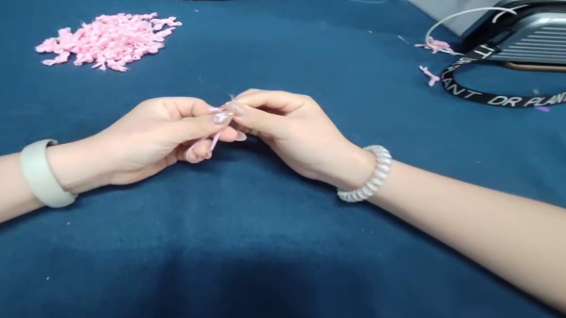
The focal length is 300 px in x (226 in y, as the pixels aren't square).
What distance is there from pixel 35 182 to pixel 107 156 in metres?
0.048

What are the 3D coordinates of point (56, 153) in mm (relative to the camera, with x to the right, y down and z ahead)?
(-150, 0, 181)

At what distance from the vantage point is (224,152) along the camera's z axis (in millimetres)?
279

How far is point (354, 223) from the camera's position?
28.2 centimetres

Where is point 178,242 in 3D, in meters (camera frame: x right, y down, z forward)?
(-0.074, 0.076, 0.228)

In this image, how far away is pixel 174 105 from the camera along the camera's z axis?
225mm

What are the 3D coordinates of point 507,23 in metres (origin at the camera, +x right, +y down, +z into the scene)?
(0.306, -0.245, 0.424)

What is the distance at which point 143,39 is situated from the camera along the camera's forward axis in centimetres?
32.8

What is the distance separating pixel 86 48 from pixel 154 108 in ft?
0.670

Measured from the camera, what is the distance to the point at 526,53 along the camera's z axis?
1.543 ft

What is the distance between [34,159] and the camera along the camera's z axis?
6.88 inches

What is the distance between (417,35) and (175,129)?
0.528 meters

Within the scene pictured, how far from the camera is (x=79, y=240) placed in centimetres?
21.4

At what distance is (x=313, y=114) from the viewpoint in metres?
0.246

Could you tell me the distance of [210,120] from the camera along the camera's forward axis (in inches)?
8.49

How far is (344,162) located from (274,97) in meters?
0.081

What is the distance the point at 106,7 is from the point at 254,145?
1.362 ft
